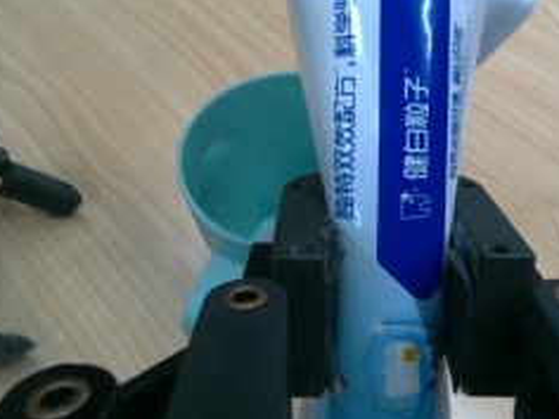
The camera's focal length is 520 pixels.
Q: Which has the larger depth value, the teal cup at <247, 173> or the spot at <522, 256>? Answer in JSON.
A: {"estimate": "teal cup at <247, 173>"}
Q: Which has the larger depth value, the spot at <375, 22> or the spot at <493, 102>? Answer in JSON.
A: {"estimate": "spot at <493, 102>"}
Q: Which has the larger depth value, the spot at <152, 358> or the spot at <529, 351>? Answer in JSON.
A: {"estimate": "spot at <152, 358>"}
